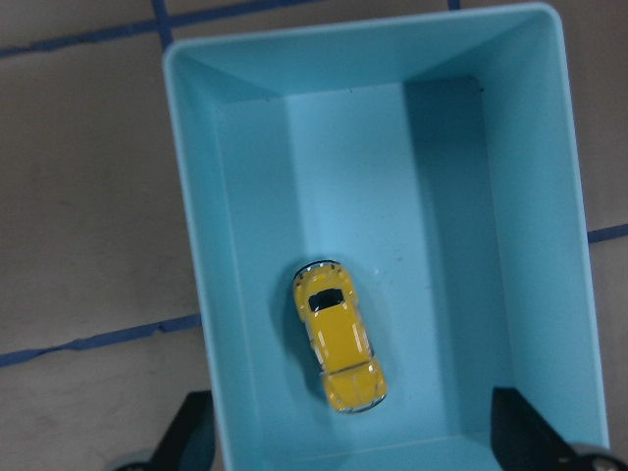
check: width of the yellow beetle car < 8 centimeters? yes
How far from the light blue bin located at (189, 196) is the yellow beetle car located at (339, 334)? 14.8 centimeters
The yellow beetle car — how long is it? 11.9 centimeters
